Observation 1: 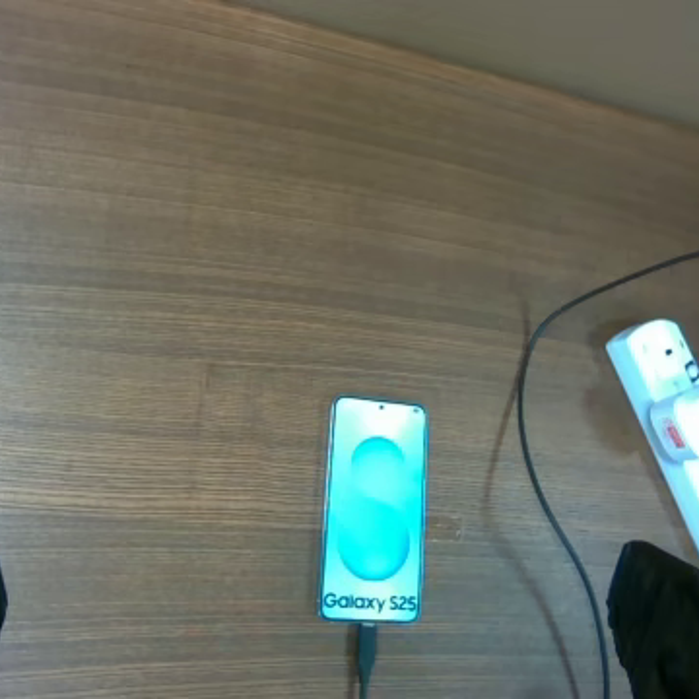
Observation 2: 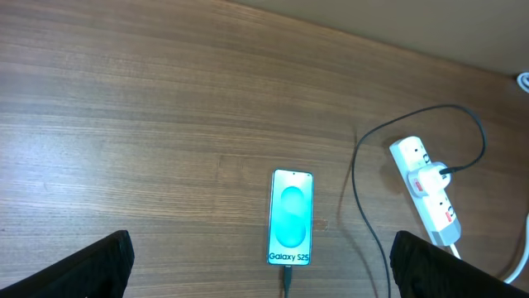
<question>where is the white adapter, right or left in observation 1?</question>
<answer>right</answer>
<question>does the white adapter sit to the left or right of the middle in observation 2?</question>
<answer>right</answer>
